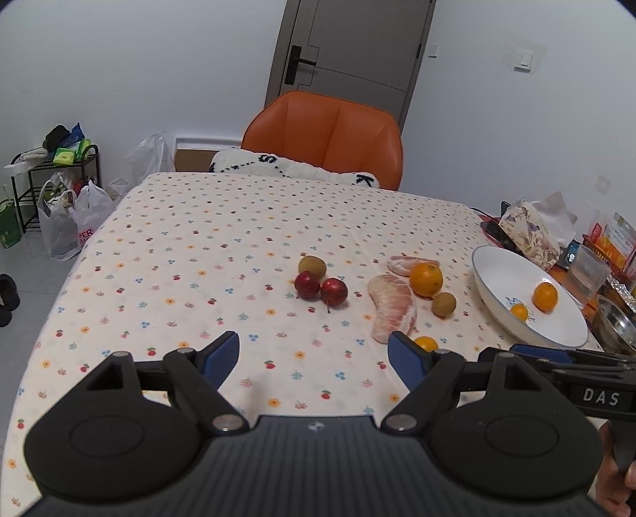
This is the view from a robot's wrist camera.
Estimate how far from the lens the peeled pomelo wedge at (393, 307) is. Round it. approx. 27cm
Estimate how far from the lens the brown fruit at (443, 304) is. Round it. approx. 28cm
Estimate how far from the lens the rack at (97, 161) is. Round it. approx. 134cm
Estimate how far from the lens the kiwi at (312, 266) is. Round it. approx. 29cm
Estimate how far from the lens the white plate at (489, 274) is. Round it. approx. 37cm
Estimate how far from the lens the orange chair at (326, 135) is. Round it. approx. 85cm
